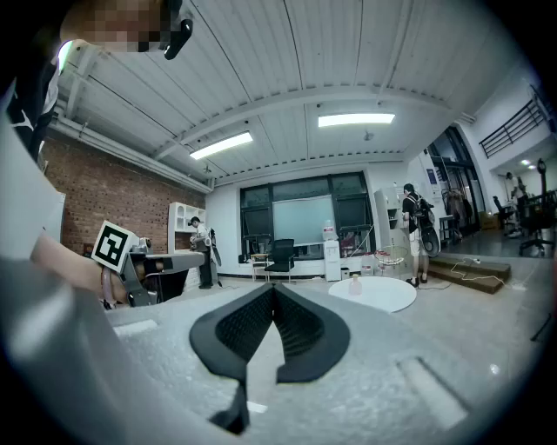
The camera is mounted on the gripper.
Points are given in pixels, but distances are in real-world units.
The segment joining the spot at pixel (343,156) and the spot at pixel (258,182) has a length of 7.7 feet.
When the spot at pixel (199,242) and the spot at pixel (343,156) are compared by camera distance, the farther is the spot at pixel (343,156).
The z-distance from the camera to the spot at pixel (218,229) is 11.8 feet.
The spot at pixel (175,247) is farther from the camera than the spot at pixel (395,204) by 1.4 feet.
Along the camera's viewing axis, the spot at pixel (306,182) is 11.6 feet out.
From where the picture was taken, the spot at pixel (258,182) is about 11.8 feet away.
